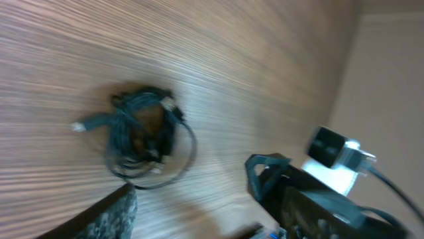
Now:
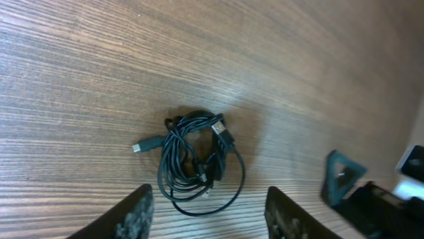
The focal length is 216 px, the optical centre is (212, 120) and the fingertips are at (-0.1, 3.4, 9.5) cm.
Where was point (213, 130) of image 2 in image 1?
[162, 105]
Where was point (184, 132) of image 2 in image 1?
[132, 108]
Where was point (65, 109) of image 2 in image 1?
out of view
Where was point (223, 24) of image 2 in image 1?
out of view
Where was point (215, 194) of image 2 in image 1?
[165, 168]
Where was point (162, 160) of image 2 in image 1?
[109, 139]
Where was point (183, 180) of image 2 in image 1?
[132, 158]
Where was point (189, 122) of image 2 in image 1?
[136, 98]
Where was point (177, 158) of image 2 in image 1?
[126, 136]
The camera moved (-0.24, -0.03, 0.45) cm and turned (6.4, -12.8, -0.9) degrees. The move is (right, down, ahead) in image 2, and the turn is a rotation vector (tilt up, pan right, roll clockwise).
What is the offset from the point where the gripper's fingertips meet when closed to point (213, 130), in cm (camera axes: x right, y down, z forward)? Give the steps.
In image 1: (162, 105)
Lens distortion: small
Without the rotation = (162, 105) rotated by (-6.4, 12.8, 0.9) degrees = (211, 129)
Disparity in x = 211 - 213 = -2 px, too small to triangulate
Depth ~ 26.7 cm
Right of the camera = (x - centre x) * depth / focal length = (213 - 212) * 26.7 / 216 = 0.1 cm
Down from the camera = (y - centre y) * depth / focal length = (130 - 120) * 26.7 / 216 = 1.2 cm
From the fingertips = (right, down, depth) - fingertips = (0.1, 1.2, 26.7) - (-0.1, 3.4, 9.5) = (0.2, -2.2, 17.2) cm
Would the fingertips close on that exact spot? no
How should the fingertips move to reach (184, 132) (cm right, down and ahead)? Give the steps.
In image 1: (132, 108)
Lens distortion: small
Without the rotation = (132, 108) rotated by (-6.4, 12.8, 0.9) degrees = (184, 131)
Disparity in y = 131 - 132 = -1 px, too small to triangulate
Depth ~ 23.9 cm
Right of the camera = (x - centre x) * depth / focal length = (184 - 212) * 23.9 / 216 = -3.1 cm
Down from the camera = (y - centre y) * depth / focal length = (132 - 120) * 23.9 / 216 = 1.3 cm
From the fingertips = (right, down, depth) - fingertips = (-3.1, 1.3, 23.9) - (-0.1, 3.4, 9.5) = (-3.0, -2.1, 14.4) cm
Would the fingertips close on that exact spot? no
